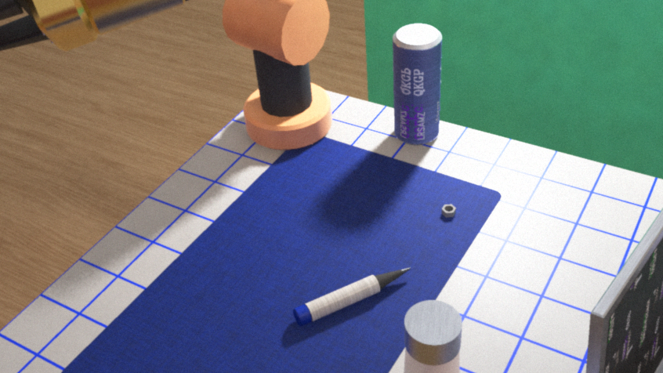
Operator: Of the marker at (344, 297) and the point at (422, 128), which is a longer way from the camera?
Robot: the point at (422, 128)
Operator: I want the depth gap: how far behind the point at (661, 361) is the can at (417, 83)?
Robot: 20.9 cm
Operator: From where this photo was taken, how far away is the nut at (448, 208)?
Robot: 79.8 cm
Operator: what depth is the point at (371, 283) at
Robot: 70.7 cm
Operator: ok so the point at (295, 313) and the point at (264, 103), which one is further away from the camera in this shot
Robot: the point at (264, 103)
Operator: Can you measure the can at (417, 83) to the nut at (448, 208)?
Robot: 14.3 cm
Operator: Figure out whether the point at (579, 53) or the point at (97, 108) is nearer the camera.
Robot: the point at (579, 53)
